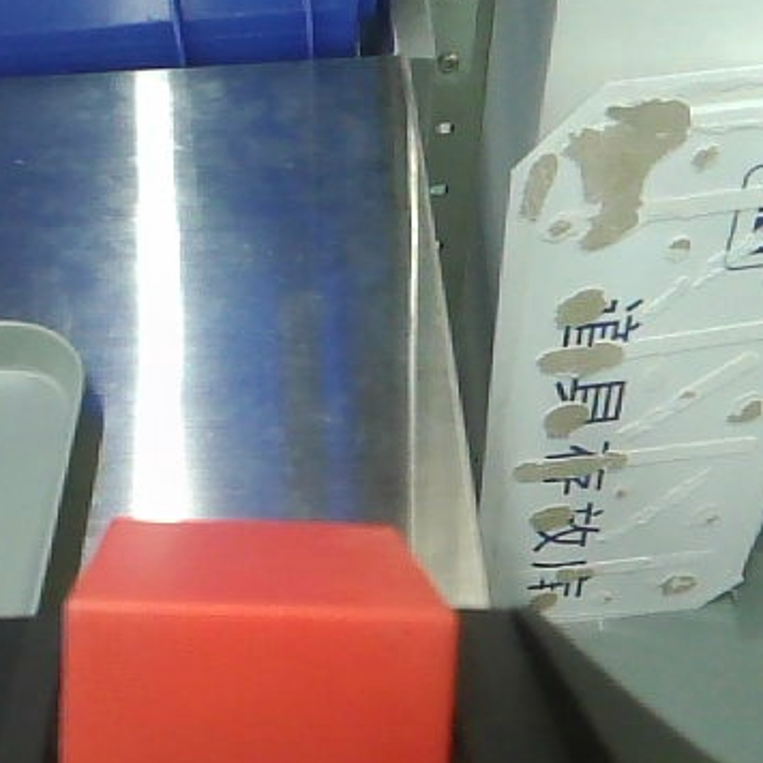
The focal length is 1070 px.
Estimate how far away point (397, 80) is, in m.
0.502
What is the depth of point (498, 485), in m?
1.028
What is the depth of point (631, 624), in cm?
118.9
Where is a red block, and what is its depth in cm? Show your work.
Pixel: (260, 667)
Opposite edges: (61, 734), (449, 734)
Size in pixels = 449 - 61 = 388 px
True size ≈ 3.2 cm
Distance from the camera = focal length × true size / size in pixels = 1070 × 3.2 / 388 = 8.8 cm
